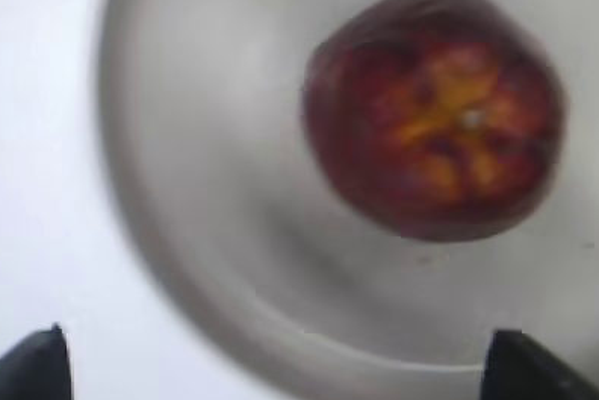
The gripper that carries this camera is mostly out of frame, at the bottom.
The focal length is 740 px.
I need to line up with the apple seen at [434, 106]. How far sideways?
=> About 2.0 inches right.
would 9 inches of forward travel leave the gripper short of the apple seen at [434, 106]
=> no
